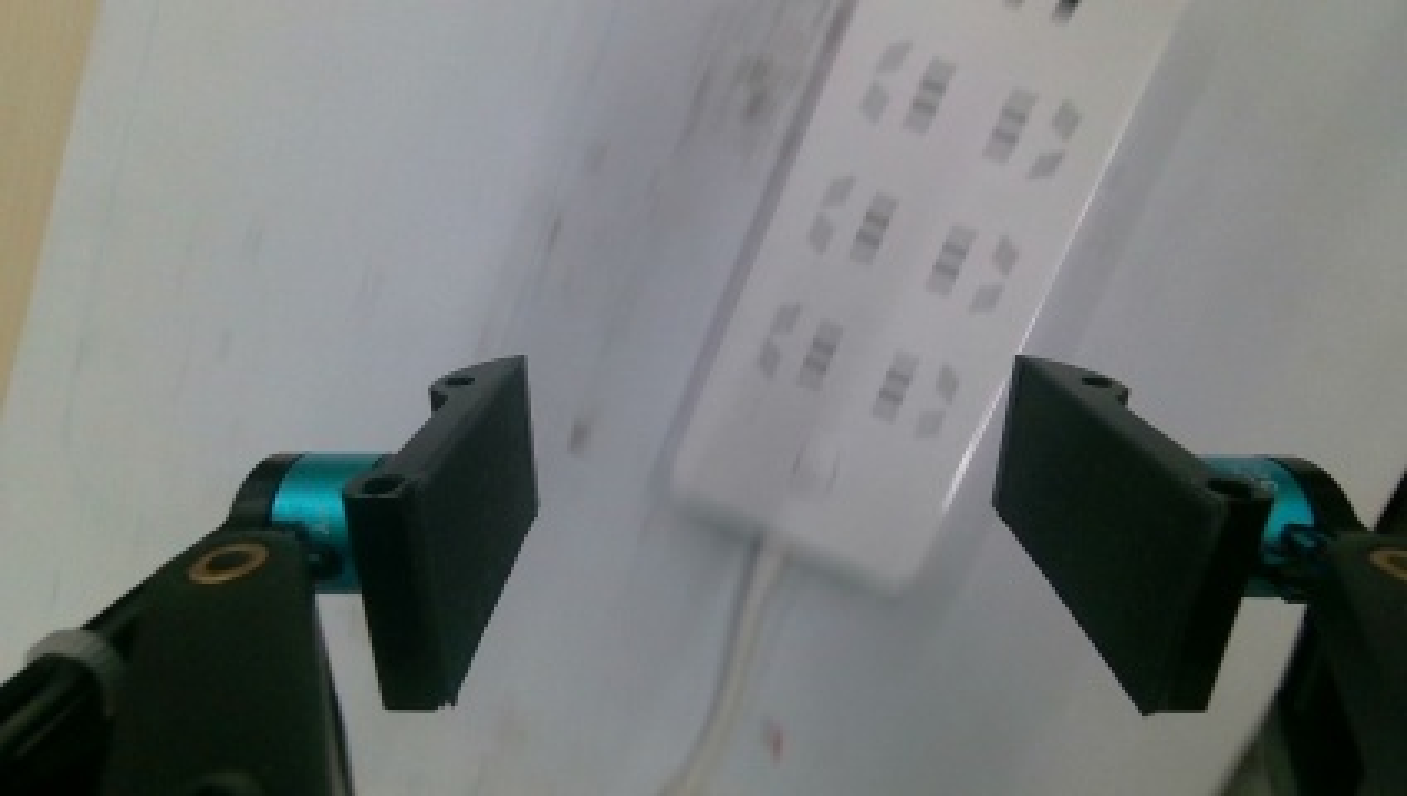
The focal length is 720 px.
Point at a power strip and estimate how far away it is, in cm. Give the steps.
Location: (904, 283)
Edges: (786, 181), (1039, 300)
Apparent size = sqrt((1039 - 786)^2 + (300 - 181)^2) = 280 px
Physical size ≈ 8.3 cm
Distance = focal length * physical size / apparent size = 720 * 8.3 / 280 = 21.3 cm
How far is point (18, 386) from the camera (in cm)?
31.0
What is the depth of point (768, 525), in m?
0.233
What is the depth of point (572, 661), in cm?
27.9
